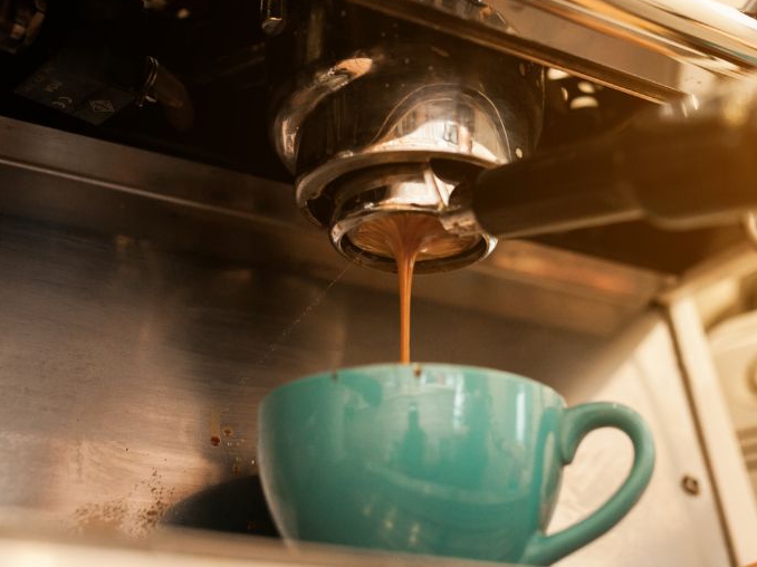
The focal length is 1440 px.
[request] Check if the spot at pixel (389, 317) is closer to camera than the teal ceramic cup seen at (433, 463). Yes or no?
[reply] no
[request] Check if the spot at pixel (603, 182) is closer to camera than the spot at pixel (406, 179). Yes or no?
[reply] yes
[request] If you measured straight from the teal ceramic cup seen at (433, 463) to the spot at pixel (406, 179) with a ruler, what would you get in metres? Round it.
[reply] 0.09 metres
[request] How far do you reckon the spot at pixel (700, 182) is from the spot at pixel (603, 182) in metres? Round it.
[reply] 0.03 metres
